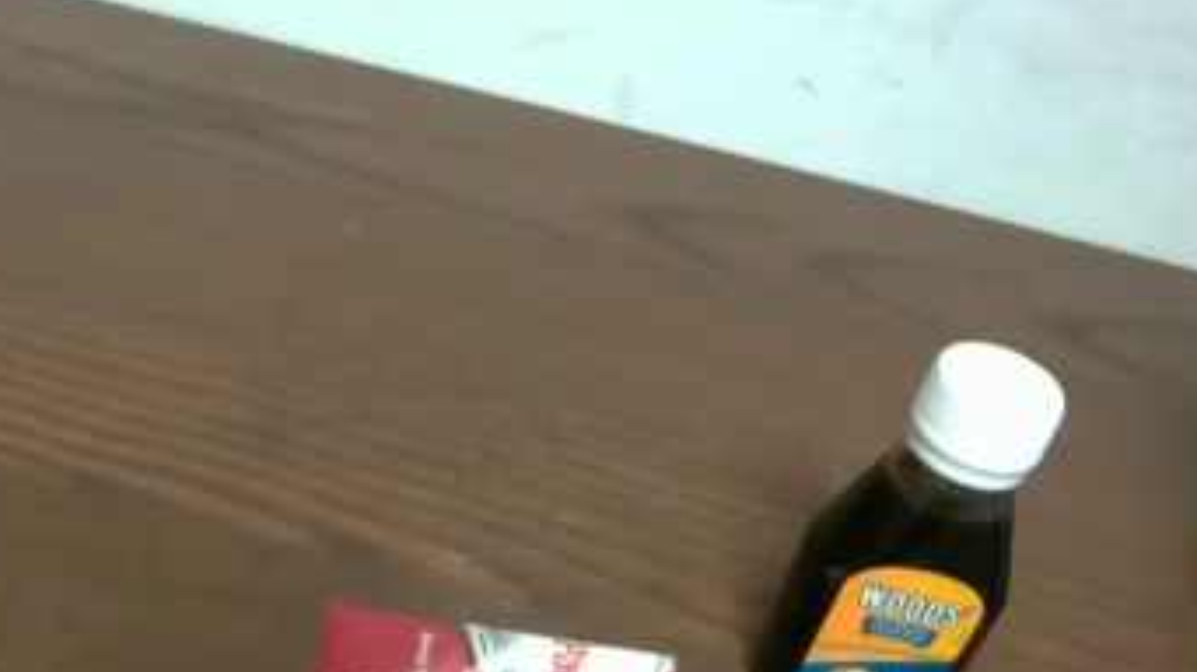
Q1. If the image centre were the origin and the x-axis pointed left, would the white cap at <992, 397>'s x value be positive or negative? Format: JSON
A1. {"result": "negative"}

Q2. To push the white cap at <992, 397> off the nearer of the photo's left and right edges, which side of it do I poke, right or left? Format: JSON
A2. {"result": "left"}

